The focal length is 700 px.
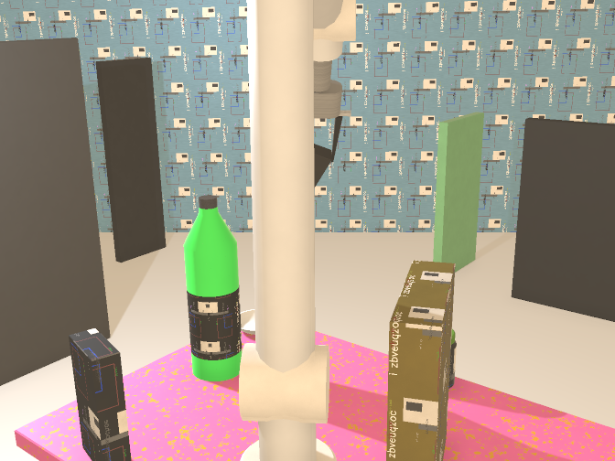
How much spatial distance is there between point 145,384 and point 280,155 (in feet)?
1.886

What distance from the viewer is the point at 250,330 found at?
4.342ft

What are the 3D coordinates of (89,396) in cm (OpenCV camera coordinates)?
(-28.9, 22.0, 92.1)

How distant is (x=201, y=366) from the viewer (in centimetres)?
118.0

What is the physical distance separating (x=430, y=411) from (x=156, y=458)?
417mm

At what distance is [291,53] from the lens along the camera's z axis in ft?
2.502

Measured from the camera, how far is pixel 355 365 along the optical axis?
4.042 feet

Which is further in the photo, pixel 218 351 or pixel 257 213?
pixel 218 351

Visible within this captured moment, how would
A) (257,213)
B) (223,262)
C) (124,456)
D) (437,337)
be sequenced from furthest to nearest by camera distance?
(223,262)
(124,456)
(257,213)
(437,337)

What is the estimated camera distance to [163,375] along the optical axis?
1.204 meters

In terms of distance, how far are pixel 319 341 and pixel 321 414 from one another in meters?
0.478

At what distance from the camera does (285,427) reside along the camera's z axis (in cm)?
86.2

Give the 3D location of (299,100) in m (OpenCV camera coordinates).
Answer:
(-0.009, -0.145, 0.779)

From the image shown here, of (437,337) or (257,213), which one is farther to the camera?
(257,213)

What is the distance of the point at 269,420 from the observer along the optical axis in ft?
2.839

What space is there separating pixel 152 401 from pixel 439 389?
20.93 inches

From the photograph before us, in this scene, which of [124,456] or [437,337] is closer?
[437,337]

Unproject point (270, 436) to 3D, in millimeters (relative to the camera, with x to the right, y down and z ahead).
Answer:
(-46, 258, 873)

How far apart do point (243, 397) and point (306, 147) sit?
30.8cm

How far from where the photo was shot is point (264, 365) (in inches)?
33.38

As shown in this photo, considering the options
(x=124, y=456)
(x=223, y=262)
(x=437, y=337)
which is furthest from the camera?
(x=223, y=262)

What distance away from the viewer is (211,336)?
1.157 metres

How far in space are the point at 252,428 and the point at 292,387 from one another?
24.8 centimetres
